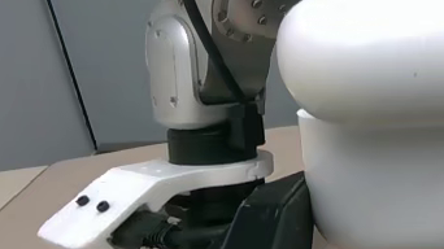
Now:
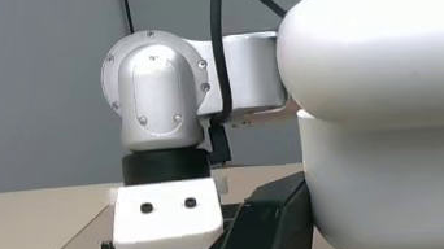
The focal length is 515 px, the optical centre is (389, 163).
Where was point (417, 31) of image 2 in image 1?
moved
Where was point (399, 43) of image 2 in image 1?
moved
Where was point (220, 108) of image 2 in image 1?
moved
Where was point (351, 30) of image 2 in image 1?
moved
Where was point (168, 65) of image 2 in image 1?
moved
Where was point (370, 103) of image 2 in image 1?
moved
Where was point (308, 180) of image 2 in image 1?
on the gripper
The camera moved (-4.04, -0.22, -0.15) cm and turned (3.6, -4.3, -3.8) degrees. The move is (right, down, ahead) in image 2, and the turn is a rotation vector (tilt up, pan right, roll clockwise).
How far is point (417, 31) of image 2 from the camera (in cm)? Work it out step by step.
Match in image 1: it moved, so can't triangulate
Depth ≈ 7.2 cm
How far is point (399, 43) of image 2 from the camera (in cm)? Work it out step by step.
Match in image 1: it moved, so can't triangulate
Depth ≈ 7.2 cm
